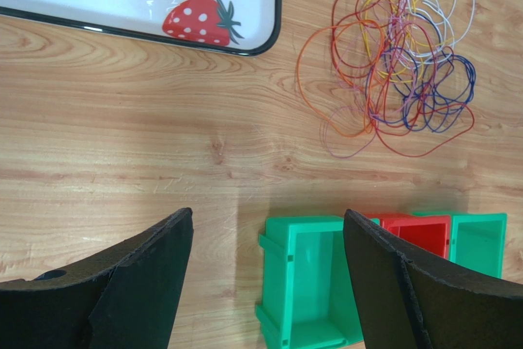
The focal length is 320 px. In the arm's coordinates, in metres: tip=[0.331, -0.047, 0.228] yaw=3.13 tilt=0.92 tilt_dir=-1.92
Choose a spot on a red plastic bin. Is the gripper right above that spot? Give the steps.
Red plastic bin: pixel (429, 235)
Going straight down, the gripper lands at: (190, 189)
Gap right in the image ≈ 0.310 m
Gap up in the image ≈ -0.065 m
Image right, in the arm's axes = (cos(yaw), sin(yaw)) = (cos(3.13), sin(3.13)) = (-1.000, 0.012)
Image up, in the arm's axes = (-sin(yaw), cos(yaw)) = (-0.012, -1.000)
Move = gap right · image right + gap up · image up = 0.310 · (-1.000, 0.012) + (-0.065) · (-0.012, -1.000) = (-0.309, 0.069) m
Goal = tip + move = (0.331, -0.047) + (-0.309, 0.069) = (0.022, 0.022) m
Length of the move = √((-0.309)² + 0.069²) = 0.317 m
Lined up (within 0.02 m)? 0.317 ≥ 0.02, so no
